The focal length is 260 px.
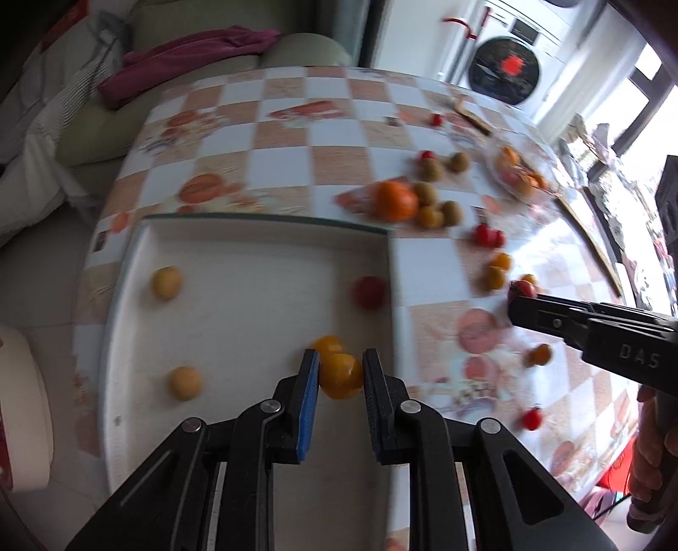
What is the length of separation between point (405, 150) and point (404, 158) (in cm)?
1.7

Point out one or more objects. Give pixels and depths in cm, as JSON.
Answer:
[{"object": "yellow tomato", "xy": [341, 377], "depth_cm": 11.0}, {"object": "white tray", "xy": [254, 313], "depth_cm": 18.5}]

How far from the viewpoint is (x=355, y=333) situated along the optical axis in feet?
0.626

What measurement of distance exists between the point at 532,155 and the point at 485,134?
0.088 meters

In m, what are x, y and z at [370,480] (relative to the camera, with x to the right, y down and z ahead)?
(0.021, 0.138, 0.152)

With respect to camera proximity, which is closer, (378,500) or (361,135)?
(378,500)

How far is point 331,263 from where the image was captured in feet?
0.685

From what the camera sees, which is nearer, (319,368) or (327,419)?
(319,368)

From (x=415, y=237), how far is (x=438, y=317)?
7.6 centimetres

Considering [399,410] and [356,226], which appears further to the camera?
[356,226]

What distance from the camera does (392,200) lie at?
20.8 centimetres

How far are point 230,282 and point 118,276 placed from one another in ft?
0.411

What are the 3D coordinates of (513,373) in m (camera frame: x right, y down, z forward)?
(0.160, 0.078, 0.197)

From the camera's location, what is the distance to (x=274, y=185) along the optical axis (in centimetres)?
23.3

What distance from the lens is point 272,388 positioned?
0.168 m

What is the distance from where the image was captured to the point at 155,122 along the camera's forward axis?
0.260 metres

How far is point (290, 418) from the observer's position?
0.074m

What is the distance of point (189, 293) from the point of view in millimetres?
184
